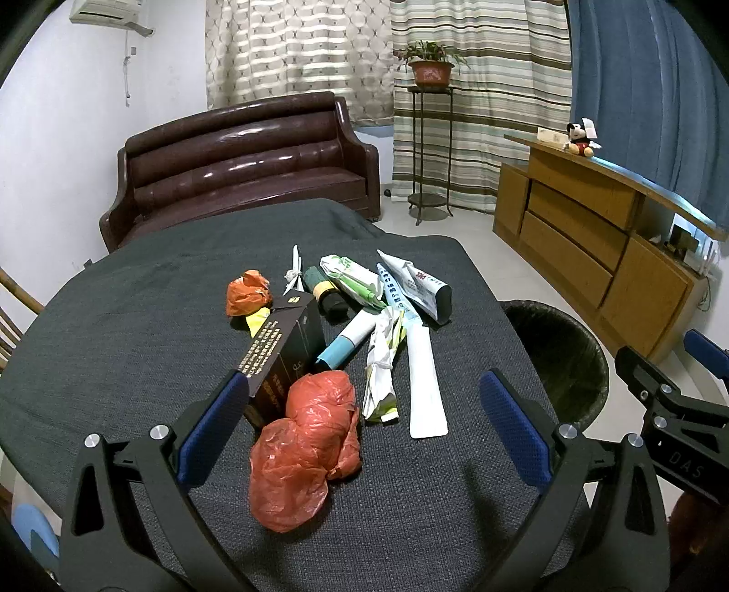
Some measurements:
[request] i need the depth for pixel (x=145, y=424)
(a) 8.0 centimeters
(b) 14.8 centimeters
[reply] (b) 14.8 centimeters
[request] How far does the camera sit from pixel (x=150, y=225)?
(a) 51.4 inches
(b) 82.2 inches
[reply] (a) 51.4 inches
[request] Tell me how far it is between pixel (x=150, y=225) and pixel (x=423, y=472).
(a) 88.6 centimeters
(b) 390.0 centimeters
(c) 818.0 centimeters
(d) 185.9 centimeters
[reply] (d) 185.9 centimeters
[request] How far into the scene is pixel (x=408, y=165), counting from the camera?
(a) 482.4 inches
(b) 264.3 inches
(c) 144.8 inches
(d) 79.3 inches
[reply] (d) 79.3 inches
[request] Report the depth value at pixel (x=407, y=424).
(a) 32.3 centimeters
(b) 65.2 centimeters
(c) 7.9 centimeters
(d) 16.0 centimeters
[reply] (d) 16.0 centimeters
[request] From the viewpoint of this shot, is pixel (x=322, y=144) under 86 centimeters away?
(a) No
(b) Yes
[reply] (a) No
